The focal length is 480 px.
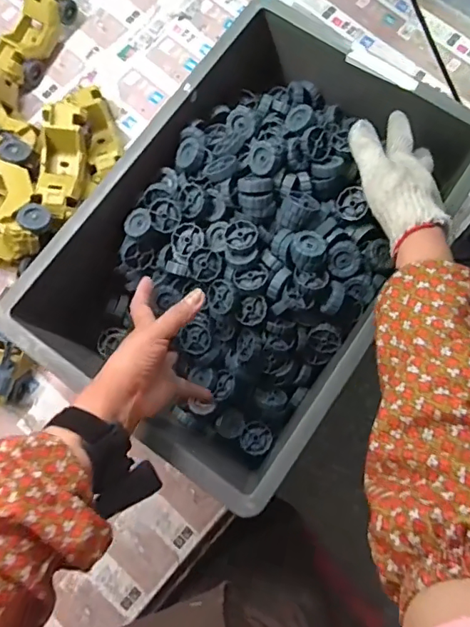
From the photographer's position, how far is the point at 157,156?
1.901 feet

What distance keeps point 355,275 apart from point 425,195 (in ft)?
0.424

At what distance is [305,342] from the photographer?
56.5 centimetres

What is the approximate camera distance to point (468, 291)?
1.229ft

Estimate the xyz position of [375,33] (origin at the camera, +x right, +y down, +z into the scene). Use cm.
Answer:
(23.1, -45.9, 75.0)

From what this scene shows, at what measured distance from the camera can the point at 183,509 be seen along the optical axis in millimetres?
646

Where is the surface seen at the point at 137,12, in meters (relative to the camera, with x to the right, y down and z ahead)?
(-0.164, -0.508, 0.795)

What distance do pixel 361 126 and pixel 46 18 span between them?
0.550 m

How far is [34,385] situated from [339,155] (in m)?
0.514

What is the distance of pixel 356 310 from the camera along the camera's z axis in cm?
55.3

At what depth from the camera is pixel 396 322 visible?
1.265ft

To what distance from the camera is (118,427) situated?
413 mm

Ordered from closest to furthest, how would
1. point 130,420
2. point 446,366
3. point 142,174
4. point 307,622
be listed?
point 446,366 < point 130,420 < point 307,622 < point 142,174

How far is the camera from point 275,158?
53.3cm

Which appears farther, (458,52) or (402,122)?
(458,52)

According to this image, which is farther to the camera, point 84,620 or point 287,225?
point 84,620

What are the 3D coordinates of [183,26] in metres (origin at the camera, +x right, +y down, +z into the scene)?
(-0.085, -0.478, 0.780)

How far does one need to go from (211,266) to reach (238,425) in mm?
206

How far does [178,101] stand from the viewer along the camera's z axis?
22.40 inches

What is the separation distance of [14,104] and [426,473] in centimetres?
77.0

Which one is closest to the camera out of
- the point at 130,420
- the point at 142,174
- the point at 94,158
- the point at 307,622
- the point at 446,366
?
the point at 446,366

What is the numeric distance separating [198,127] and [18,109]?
33.7cm

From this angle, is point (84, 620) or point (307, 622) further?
point (84, 620)
